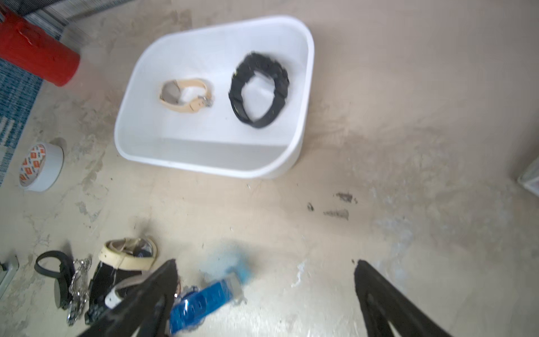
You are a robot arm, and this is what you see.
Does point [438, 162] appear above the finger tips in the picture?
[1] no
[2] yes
2
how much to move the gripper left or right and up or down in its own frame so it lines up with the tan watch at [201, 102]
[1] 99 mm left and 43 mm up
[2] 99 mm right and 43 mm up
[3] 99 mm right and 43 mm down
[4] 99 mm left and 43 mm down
1
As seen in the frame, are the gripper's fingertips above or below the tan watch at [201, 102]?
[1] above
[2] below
2
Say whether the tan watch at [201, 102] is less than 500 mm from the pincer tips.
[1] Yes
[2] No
1
